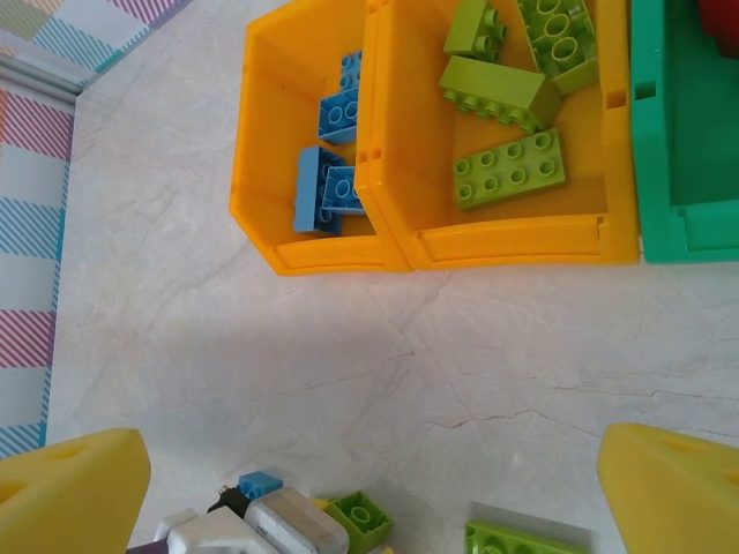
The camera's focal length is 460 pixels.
In a horizontally flipped copy of this image, which side of the green lego at column 524, row 166 would the blue lego at column 312, row 219 be on, right or left? Return JSON. Answer: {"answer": "right"}
Which vertical edge of the frame is not the closest one to the green lego at column 524, row 166, left or right? Return JSON. Answer: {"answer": "left"}
